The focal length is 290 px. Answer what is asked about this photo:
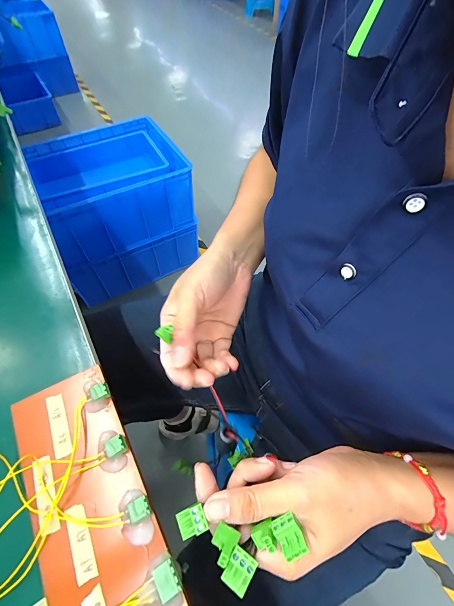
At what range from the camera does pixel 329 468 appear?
7.90 inches

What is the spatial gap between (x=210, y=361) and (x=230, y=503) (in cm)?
11.2

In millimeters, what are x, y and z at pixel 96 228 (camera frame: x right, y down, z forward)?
(-411, -235, 922)

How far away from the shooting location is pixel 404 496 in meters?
0.20

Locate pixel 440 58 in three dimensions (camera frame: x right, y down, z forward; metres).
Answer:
(0.097, -0.111, 0.134)

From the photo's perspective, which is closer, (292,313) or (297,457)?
(292,313)

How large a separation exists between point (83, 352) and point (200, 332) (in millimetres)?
112

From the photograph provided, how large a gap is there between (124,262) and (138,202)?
0.820 feet

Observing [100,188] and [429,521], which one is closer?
[429,521]

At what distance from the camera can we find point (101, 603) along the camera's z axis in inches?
7.00

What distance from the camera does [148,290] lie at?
49.88 inches

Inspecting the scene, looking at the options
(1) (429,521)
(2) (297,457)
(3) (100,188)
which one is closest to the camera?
(1) (429,521)

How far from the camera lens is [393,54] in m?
0.14

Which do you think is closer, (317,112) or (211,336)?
(317,112)

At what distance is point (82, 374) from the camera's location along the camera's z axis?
25.5cm

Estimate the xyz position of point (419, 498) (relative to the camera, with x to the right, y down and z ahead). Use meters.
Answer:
(0.132, 0.134, 0.202)

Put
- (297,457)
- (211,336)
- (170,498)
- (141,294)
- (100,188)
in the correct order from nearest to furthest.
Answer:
1. (211,336)
2. (297,457)
3. (170,498)
4. (100,188)
5. (141,294)

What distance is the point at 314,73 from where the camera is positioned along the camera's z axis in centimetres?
21.1

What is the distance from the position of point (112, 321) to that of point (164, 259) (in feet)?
2.24

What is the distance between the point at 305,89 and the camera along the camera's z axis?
8.79 inches

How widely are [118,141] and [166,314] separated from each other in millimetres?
1059

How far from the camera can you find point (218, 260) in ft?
0.92

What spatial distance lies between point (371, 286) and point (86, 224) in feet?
2.96
